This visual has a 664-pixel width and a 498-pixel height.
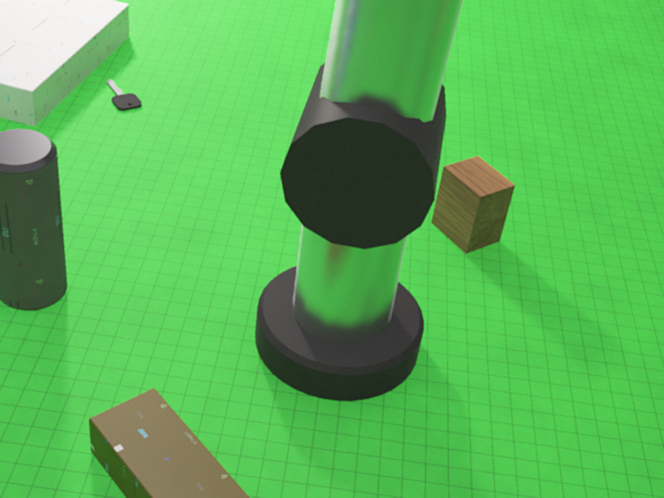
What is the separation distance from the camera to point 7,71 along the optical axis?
3.079 ft

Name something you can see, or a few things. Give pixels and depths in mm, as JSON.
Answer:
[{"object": "block", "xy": [472, 203], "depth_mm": 833}, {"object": "can", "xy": [31, 222], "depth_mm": 690}]

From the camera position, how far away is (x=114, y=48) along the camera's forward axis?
42.25 inches

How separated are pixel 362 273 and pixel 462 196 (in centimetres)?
21.0

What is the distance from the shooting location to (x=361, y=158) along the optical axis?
0.587m

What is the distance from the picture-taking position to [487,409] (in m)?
0.718

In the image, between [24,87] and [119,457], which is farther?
[24,87]

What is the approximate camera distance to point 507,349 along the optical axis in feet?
2.528

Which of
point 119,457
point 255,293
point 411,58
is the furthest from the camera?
point 255,293

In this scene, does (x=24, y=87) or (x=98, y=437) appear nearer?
(x=98, y=437)

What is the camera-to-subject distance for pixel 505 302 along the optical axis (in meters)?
0.815

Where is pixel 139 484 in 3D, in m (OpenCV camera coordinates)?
(-0.116, 0.142, 0.592)

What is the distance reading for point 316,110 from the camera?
0.596 metres

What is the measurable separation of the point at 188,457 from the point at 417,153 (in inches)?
9.28

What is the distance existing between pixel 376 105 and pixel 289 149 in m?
0.059

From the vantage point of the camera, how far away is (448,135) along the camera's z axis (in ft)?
3.323

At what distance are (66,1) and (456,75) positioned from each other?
44.0cm

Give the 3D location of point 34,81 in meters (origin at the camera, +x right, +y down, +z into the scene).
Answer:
(-0.283, -0.159, 0.930)
